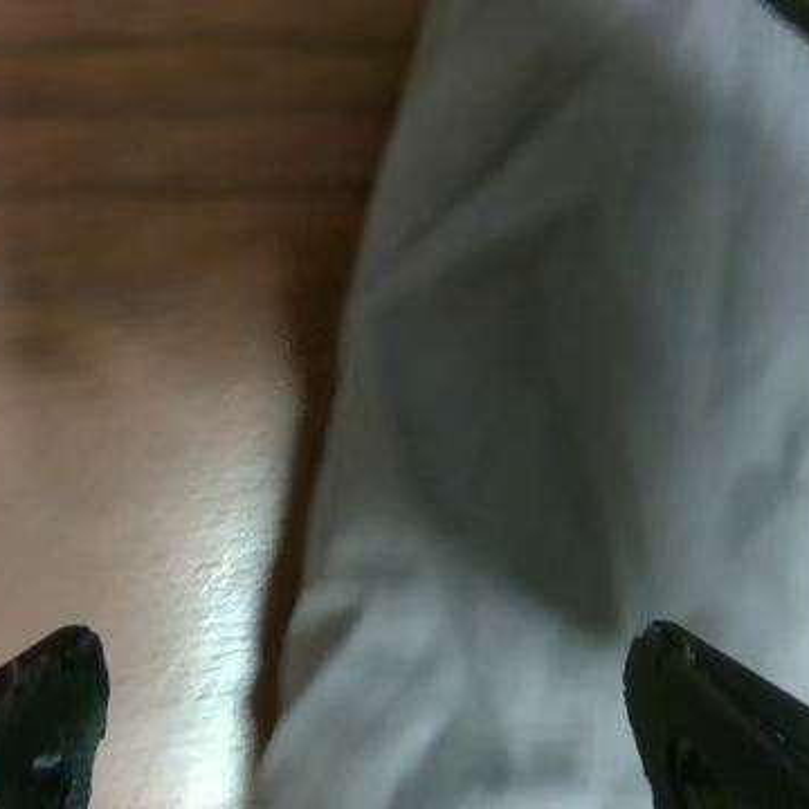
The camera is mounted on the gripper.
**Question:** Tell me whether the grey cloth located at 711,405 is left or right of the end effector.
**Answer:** right

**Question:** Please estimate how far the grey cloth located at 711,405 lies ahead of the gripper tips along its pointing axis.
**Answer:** 7.3 centimetres

